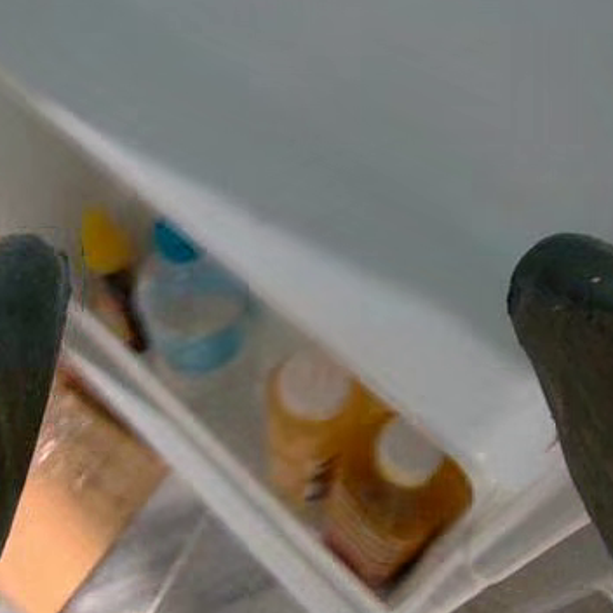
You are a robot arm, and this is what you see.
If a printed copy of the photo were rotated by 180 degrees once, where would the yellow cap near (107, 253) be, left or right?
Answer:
Right
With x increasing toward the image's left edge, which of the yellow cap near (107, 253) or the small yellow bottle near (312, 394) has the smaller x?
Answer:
The small yellow bottle
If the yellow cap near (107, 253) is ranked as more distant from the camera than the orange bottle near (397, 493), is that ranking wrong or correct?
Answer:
Correct
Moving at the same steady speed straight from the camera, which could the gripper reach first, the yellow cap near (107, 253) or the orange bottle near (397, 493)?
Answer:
The orange bottle
